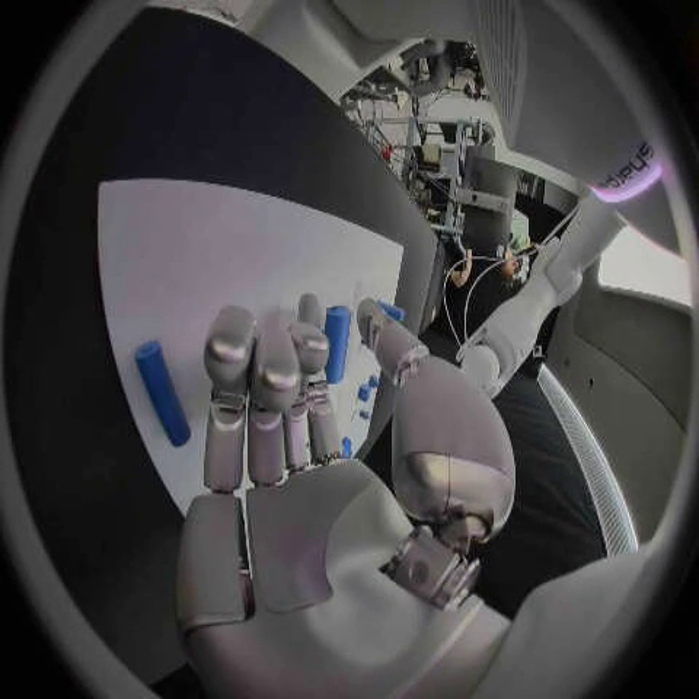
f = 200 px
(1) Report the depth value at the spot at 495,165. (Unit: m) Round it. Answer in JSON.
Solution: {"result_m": 0.82}
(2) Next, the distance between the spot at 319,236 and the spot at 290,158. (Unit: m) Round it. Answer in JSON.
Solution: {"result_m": 0.06}
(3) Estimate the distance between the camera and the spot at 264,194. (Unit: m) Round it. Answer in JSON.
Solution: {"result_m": 0.11}
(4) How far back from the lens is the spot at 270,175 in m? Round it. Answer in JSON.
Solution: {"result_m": 0.11}
